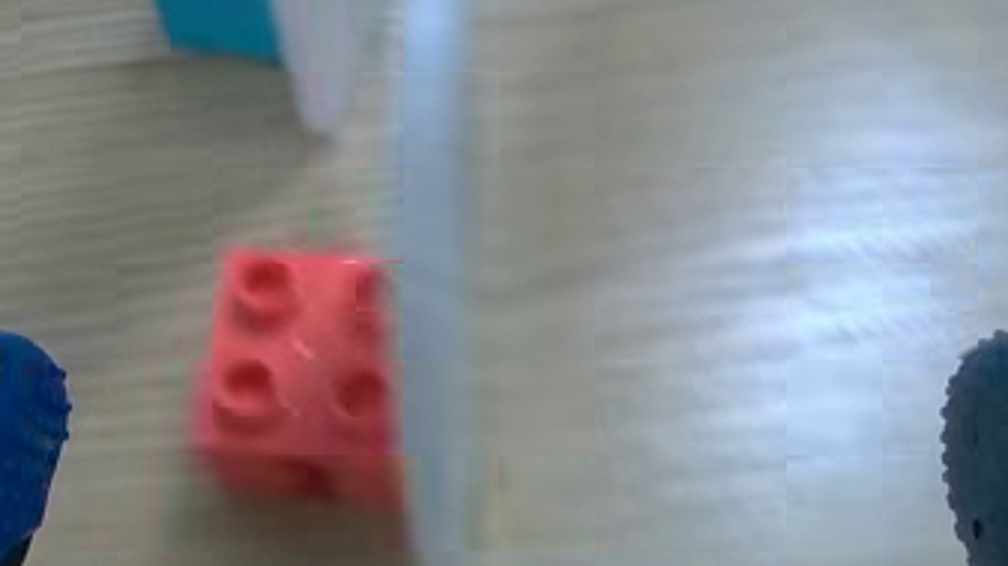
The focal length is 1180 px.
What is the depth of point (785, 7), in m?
0.221
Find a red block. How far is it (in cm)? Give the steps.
Location: (294, 378)
Edge pixels: (294, 498), (311, 253)
Size in the image = √((311 − 294)² + (498 − 253)²) = 246 px
Physical size ≈ 3.7 cm
Depth = focal length × physical size / size in the image = 1180 × 3.7 / 246 = 17.7 cm
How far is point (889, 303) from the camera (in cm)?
19.2
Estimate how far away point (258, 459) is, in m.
0.171
